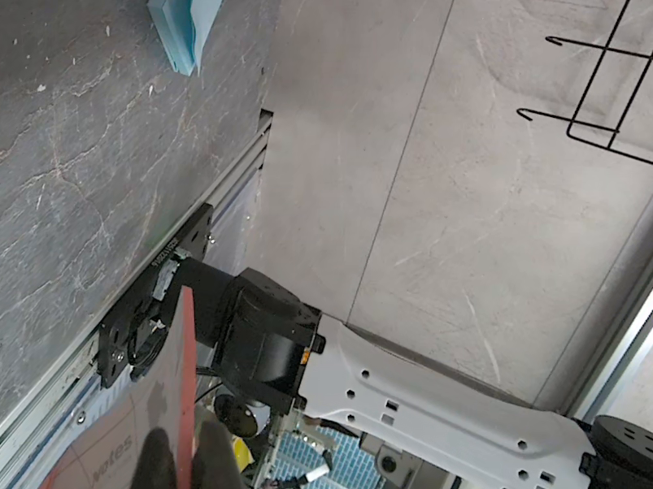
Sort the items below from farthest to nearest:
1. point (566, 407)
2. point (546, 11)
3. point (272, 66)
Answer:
point (566, 407), point (272, 66), point (546, 11)

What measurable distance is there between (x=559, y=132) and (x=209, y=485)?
661mm

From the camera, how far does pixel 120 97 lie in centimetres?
31.2

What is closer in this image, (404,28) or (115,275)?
(115,275)

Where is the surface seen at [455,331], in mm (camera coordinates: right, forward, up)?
(161, 830, -103)

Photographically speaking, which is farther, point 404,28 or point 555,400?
point 555,400

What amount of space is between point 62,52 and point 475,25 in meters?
0.511

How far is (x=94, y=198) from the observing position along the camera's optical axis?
12.62 inches

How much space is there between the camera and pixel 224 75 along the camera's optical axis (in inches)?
19.29

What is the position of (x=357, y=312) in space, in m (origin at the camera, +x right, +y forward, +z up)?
(0.036, 0.860, -0.087)

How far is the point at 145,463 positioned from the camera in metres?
0.087

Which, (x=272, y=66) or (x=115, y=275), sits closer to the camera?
(x=115, y=275)

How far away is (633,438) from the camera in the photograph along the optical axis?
1.467ft

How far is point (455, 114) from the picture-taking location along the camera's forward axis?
686mm

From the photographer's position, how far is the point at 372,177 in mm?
750

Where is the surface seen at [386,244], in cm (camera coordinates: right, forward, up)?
(7.3, 79.3, 0.5)

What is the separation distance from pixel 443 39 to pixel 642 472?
1.372 feet

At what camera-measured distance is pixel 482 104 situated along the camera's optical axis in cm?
67.4

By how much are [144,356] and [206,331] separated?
62 millimetres

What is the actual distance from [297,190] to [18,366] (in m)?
0.525

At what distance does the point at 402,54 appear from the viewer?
26.20 inches

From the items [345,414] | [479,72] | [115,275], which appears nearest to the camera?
[115,275]

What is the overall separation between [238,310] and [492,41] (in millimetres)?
407
